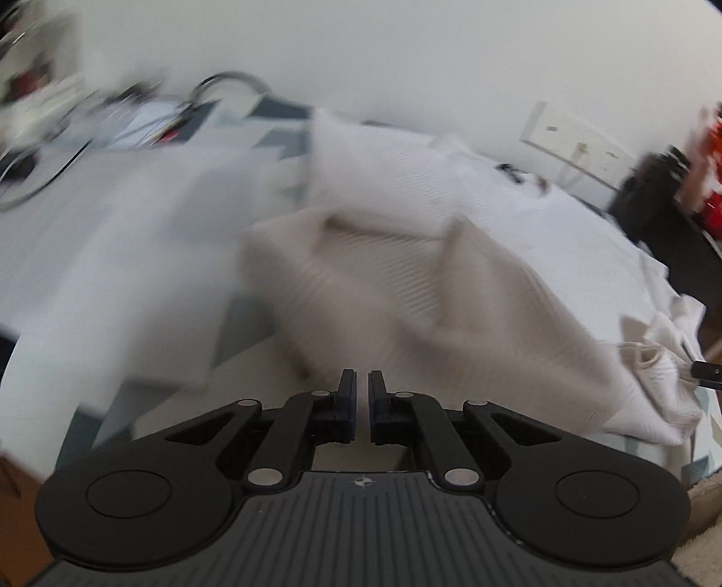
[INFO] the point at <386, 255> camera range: 27.9 cm
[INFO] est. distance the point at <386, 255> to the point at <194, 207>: 18.8 cm
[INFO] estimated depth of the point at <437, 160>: 44.1 cm
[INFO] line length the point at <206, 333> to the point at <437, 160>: 38.3 cm
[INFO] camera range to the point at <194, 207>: 28.5 cm
